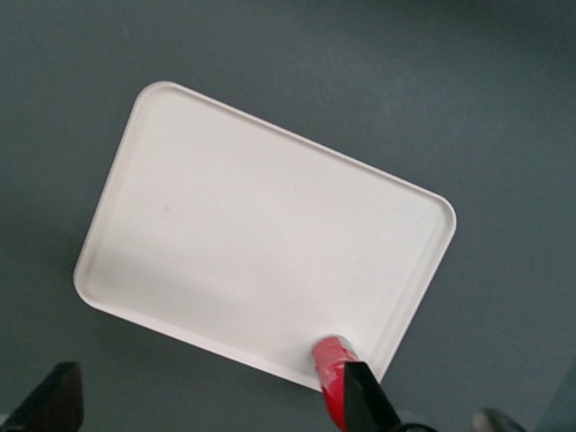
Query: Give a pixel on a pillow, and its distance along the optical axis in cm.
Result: can't see any pillow
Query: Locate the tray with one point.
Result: column 254, row 240
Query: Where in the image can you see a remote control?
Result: can't see any remote control
